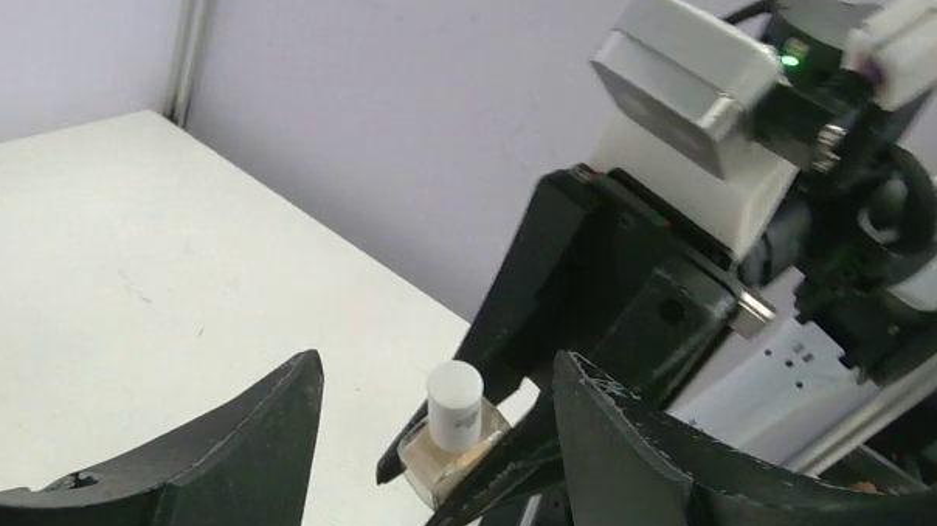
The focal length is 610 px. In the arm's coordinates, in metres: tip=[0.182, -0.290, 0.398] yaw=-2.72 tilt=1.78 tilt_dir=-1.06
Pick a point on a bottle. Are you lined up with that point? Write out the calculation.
Bottle: at (444, 453)
Spot straight below the gripper: below the picture
Offset right in the picture ≈ 0.023 m
Offset up in the picture ≈ 0.014 m
Picture right, in the arm's axes = (cos(yaw), sin(yaw)) = (cos(-2.72), sin(-2.72)) = (-0.912, -0.409)
Picture up, in the arm's axes = (-sin(yaw), cos(yaw)) = (0.409, -0.912)
Move = offset right * picture right + offset up * picture up = 0.023 * (-0.912, -0.409) + 0.014 * (0.409, -0.912) = (-0.015, -0.022) m
Target = tip + move = (0.182, -0.290) + (-0.015, -0.022) = (0.167, -0.312) m
Distance to move = sqrt((-0.015)^2 + (-0.022)^2) = 0.027 m
Lined up (within 0.02 m)? 0.027 >= 0.02, so no
